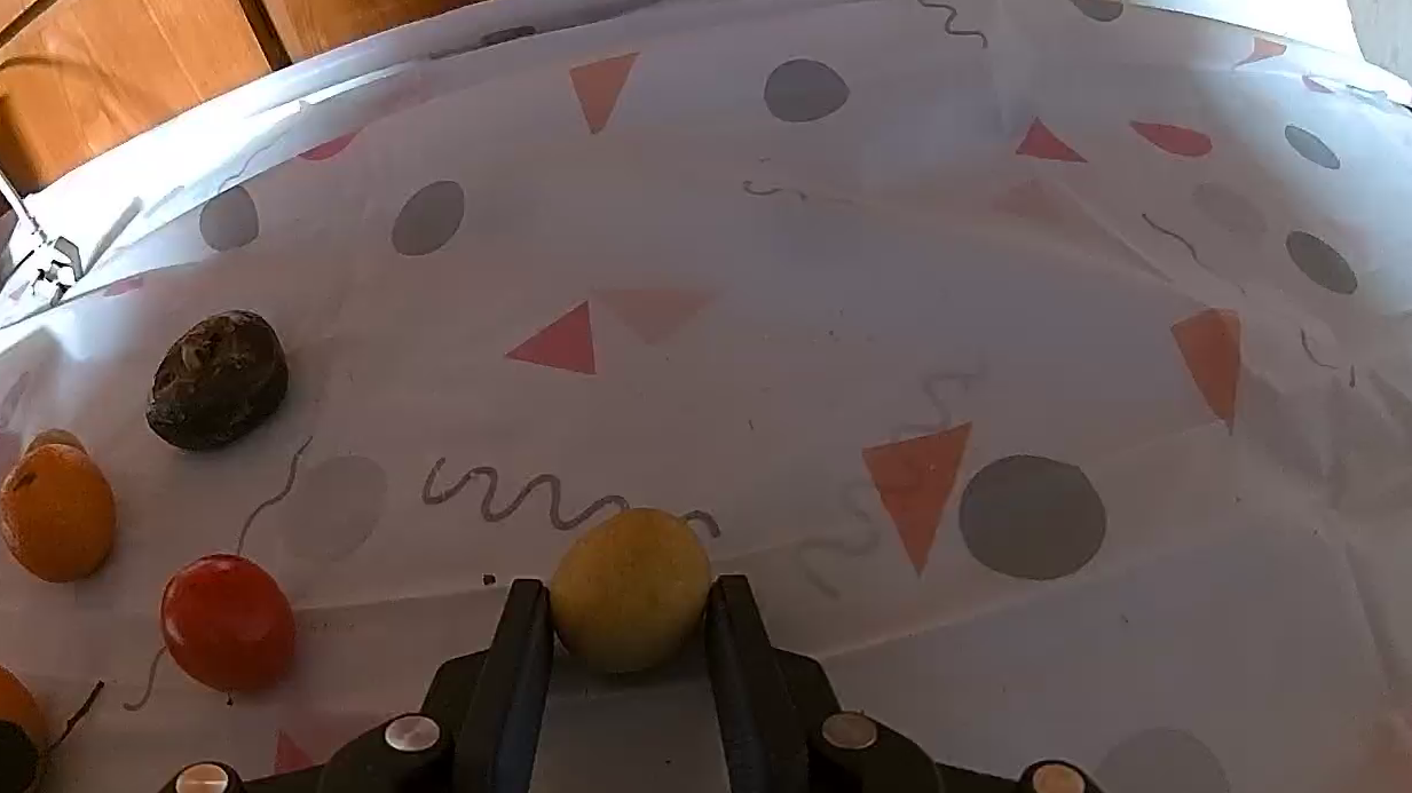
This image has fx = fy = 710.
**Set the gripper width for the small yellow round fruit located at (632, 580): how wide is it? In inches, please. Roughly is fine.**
Somewhere near 1 inch.

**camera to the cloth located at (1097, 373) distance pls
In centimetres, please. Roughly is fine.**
Somewhere near 14 centimetres.

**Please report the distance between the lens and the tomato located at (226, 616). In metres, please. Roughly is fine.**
0.12 metres or so.

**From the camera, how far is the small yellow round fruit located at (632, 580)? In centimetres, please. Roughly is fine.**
Approximately 11 centimetres.

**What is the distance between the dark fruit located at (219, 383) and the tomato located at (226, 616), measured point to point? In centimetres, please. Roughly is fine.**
~8 centimetres

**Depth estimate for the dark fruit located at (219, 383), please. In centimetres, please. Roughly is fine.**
It's about 17 centimetres away.

